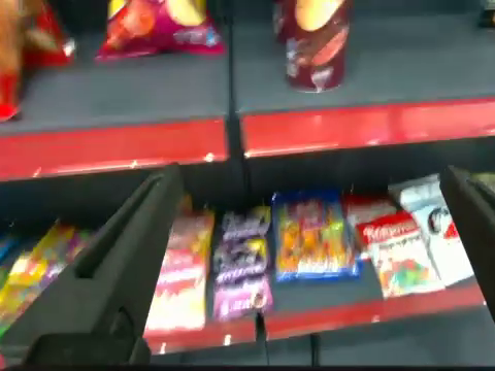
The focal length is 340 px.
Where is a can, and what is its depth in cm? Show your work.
Position in the image: (317, 37)
Opposite edges: (286, 46), (344, 46)
Size in pixels = 344 - 286 = 58 px
True size ≈ 6.1 cm
Distance = focal length · true size / size in pixels = 340 · 6.1 / 58 = 35.8 cm
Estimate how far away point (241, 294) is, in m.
0.619
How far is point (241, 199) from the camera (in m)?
0.800
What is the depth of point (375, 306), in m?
0.630
